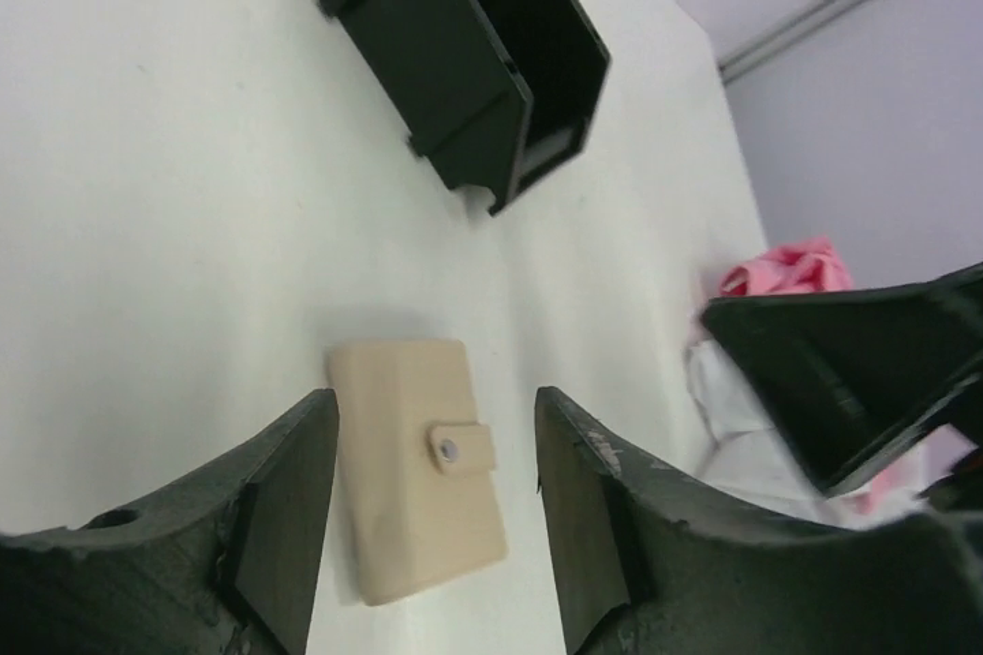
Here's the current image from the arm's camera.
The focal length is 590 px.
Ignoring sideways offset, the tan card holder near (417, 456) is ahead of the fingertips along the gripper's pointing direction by 4cm.
